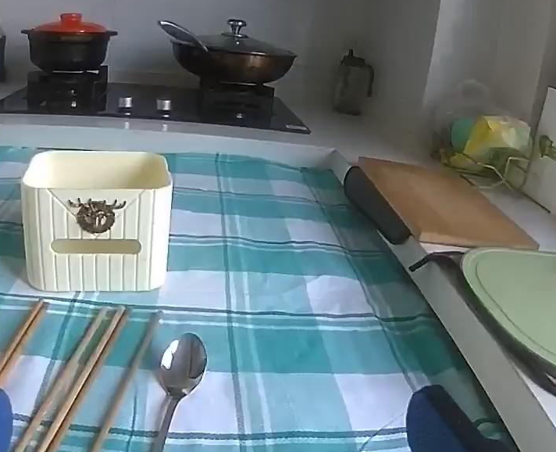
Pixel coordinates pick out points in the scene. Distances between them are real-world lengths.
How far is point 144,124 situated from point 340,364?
679 millimetres

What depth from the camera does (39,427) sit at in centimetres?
31.9

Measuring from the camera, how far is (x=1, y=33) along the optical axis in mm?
1227

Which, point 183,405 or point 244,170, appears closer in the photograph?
point 183,405

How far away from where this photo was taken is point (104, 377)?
389 mm

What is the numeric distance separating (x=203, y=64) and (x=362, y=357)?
81.9cm

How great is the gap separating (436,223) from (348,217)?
7.62 inches

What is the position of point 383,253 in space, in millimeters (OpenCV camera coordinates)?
(158, 40, 706)

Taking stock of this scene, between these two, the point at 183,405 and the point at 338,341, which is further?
the point at 338,341

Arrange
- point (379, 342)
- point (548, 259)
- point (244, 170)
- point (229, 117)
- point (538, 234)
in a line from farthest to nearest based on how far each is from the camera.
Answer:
point (229, 117)
point (244, 170)
point (538, 234)
point (548, 259)
point (379, 342)

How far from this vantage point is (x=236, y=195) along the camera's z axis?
0.823 m

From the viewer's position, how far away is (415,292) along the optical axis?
2.011 feet

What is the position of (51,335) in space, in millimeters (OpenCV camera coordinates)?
(-218, 106, 420)

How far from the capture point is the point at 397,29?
1.197 metres

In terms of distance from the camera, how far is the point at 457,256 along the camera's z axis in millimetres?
572

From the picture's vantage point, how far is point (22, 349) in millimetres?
389

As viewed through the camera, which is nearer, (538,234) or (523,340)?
(523,340)

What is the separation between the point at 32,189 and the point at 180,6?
1.093m

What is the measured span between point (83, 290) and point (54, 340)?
9.0 cm

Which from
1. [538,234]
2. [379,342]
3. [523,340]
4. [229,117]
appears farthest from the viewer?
[229,117]

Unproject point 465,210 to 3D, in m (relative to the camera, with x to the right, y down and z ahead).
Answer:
(0.296, -0.025, 0.718)

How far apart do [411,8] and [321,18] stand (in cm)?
37.2

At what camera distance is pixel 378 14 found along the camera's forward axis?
1317 millimetres
